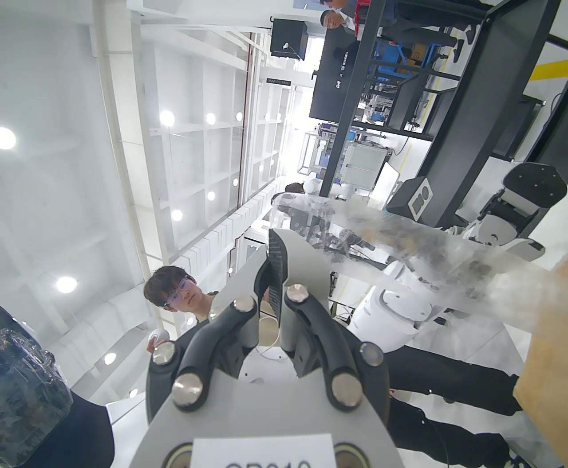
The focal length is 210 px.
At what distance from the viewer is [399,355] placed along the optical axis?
2.165ft

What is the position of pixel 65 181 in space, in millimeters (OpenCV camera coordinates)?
(-2757, -609, 2562)

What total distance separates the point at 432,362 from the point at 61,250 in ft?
13.046

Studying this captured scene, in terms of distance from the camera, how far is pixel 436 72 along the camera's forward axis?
3.427 feet

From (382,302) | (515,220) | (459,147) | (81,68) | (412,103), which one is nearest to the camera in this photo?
(515,220)

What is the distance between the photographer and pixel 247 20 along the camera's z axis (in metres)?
2.660

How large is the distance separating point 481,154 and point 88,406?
0.877 m

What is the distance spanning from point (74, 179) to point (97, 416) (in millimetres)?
3525

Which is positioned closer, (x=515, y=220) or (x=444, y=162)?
(x=515, y=220)

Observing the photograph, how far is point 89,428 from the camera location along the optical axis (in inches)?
10.58

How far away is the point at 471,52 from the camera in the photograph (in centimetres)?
57.8

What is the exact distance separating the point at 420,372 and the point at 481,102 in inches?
30.59

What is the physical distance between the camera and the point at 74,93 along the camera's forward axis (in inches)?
95.08

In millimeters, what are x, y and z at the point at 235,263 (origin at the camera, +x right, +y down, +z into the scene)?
(-1224, 950, 5789)

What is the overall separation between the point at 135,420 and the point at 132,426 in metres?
0.010

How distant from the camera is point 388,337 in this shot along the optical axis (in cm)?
39.6

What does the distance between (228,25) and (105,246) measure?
3698mm

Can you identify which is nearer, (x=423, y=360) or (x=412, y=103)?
(x=423, y=360)

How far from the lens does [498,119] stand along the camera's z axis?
0.421m

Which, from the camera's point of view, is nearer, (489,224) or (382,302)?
(489,224)

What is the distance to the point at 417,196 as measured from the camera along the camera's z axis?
273 millimetres

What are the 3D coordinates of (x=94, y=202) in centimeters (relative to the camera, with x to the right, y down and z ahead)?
(-267.7, -37.8, 296.0)

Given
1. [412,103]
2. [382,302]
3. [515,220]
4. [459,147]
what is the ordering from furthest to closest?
[412,103], [459,147], [382,302], [515,220]
